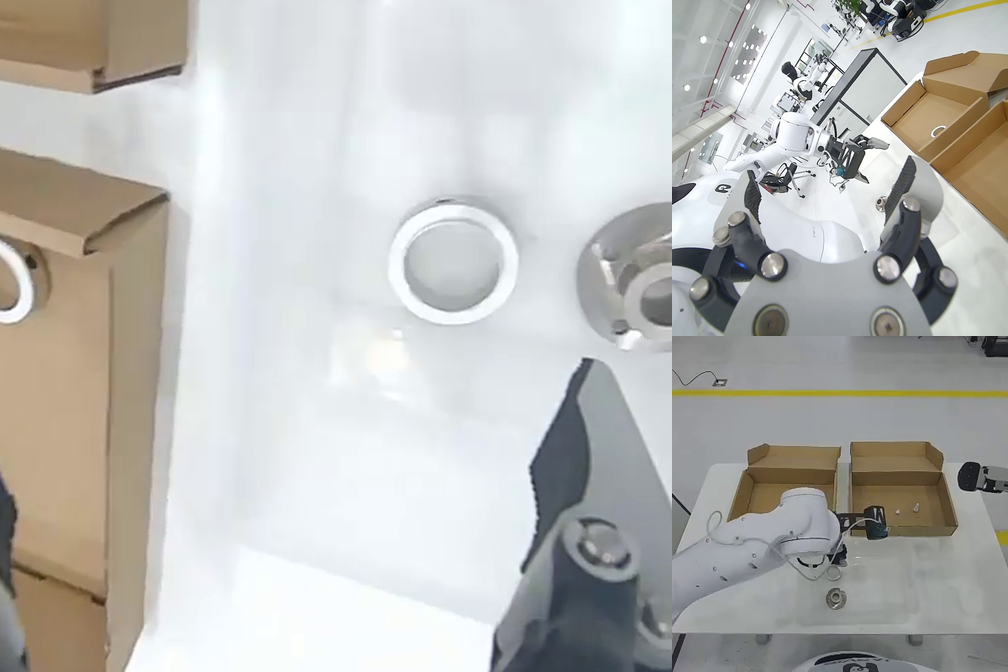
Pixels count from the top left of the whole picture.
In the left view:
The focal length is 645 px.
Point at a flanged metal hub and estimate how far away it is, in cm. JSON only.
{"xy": [666, 282], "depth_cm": 21.5}
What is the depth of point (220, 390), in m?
0.328
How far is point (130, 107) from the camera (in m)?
0.276
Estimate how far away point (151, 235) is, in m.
0.275
